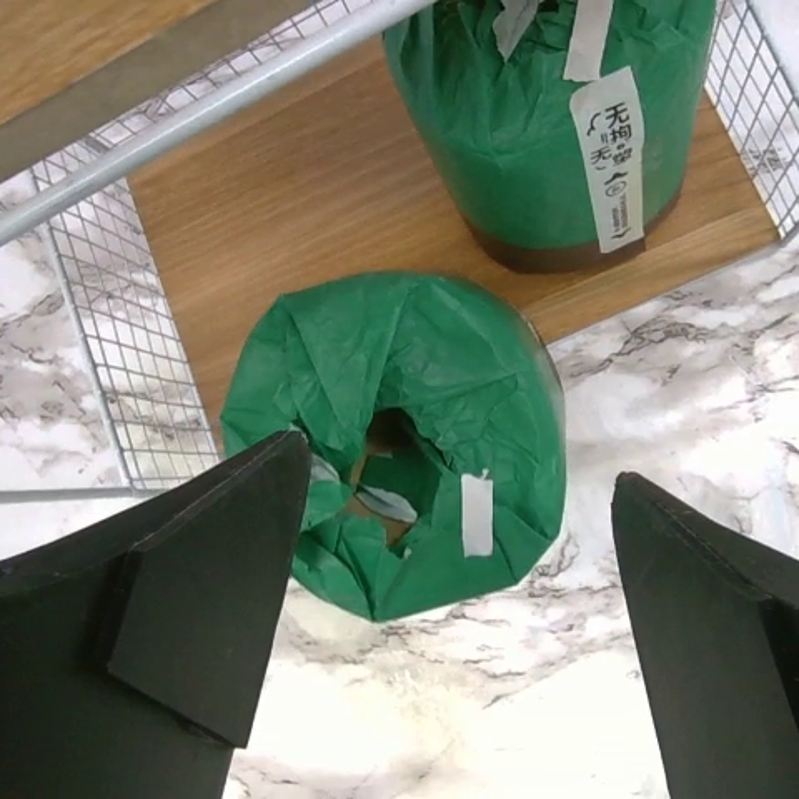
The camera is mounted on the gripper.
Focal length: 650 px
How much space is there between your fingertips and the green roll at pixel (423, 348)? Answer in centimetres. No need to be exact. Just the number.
5
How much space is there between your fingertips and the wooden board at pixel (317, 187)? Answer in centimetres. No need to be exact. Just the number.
24
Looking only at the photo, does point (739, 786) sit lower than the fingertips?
yes
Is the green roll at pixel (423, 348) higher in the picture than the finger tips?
yes
